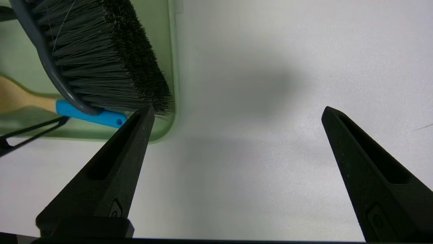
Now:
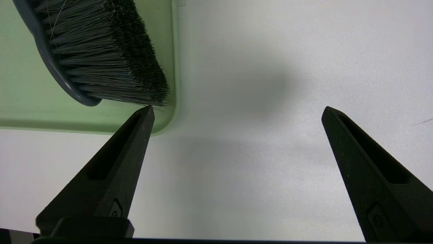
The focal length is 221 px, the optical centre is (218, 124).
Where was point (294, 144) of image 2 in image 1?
[296, 149]
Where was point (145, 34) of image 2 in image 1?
[146, 41]
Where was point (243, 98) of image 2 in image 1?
[244, 105]
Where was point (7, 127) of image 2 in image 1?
[11, 136]
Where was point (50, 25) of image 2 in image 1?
[52, 37]
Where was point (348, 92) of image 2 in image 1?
[349, 98]
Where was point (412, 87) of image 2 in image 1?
[413, 92]
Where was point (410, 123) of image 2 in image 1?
[412, 127]
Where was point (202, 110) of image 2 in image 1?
[204, 117]
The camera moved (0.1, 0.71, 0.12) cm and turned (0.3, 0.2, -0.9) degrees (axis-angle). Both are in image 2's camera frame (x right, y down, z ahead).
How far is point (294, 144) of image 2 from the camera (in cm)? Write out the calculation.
In image 1: (296, 149)
Lens distortion: small
With the camera's turn undone = (296, 149) rotated by (-0.3, -0.2, 0.9) degrees = (295, 151)
Shift in y = 151 - 144 = 7 px, too small to triangulate
Depth by eye ≈ 19.3 cm
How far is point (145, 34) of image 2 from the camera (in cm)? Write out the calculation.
In image 1: (146, 41)
Lens distortion: small
With the camera's turn undone = (146, 41) rotated by (-0.3, -0.2, 0.9) degrees = (147, 41)
Shift in y = 41 - 34 = 7 px, too small to triangulate
Depth by eye ≈ 18.6 cm
